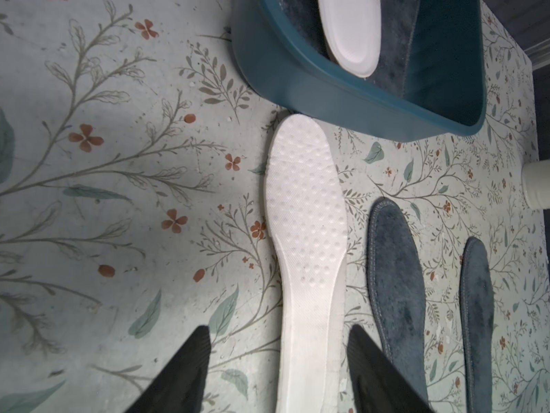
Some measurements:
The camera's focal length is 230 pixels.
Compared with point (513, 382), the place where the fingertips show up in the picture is higher.
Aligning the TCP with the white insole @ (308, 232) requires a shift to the right.
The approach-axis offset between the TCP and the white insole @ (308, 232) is 93 mm.
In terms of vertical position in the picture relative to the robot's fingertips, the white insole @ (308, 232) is further up.
